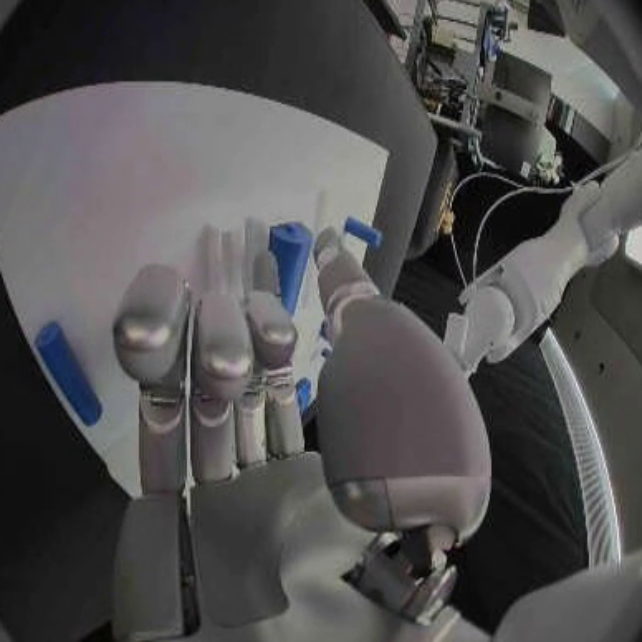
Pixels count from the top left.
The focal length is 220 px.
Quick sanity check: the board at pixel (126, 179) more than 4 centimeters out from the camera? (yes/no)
yes

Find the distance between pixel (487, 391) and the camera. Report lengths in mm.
1287 millimeters

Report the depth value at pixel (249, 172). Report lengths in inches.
4.9 inches

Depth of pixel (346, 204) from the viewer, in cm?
23.7 centimeters

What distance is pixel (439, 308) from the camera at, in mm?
1900 millimeters

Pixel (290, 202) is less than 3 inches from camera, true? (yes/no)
no

